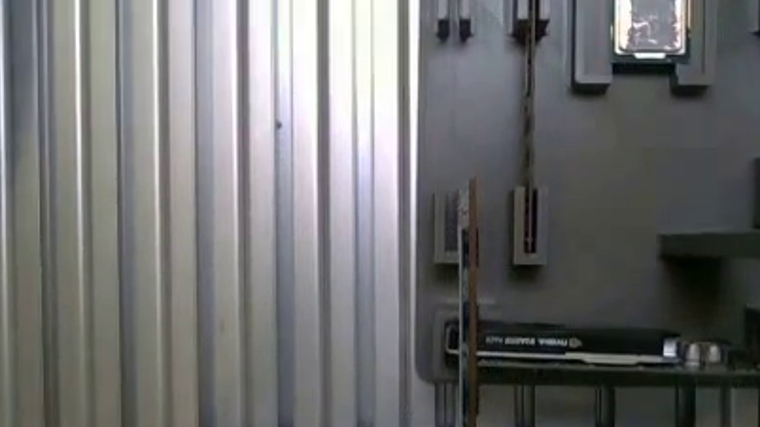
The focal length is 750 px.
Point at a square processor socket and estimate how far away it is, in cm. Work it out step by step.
Location: (651, 14)
Endpoints: (613, 23), (687, 23)
Size in pixels = 687 - 613 = 74 px
True size ~ 3.3 cm
Depth = focal length * true size / size in pixels = 750 * 3.3 / 74 = 33.4 cm
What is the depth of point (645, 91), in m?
0.352
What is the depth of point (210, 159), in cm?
36.6
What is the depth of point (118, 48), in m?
0.366
